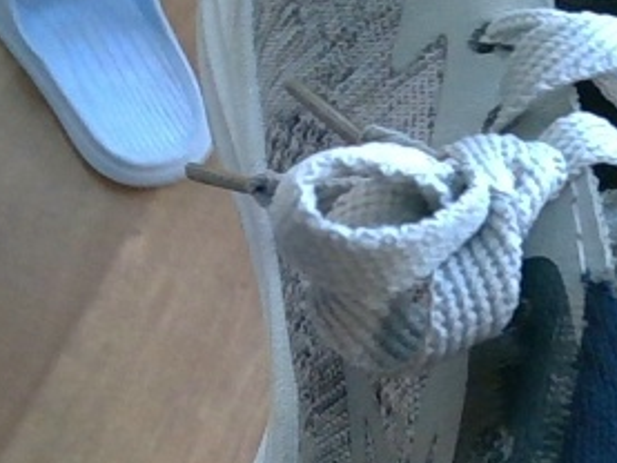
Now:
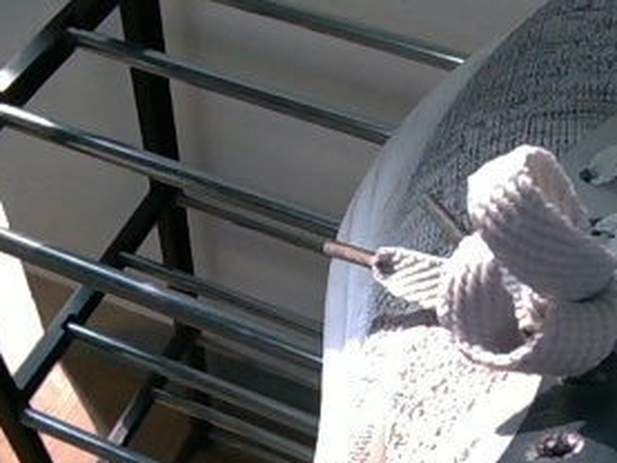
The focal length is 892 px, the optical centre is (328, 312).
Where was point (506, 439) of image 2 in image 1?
moved
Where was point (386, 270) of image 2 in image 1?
moved
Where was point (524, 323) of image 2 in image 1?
moved
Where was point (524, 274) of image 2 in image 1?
moved
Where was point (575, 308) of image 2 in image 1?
moved
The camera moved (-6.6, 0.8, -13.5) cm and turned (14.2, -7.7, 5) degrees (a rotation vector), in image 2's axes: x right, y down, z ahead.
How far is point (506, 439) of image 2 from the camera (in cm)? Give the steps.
Match in image 1: it moved, so can't triangulate
Depth ≈ 8.9 cm
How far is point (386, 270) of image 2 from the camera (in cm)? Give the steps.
Match in image 1: it moved, so can't triangulate
Depth ≈ 12.9 cm
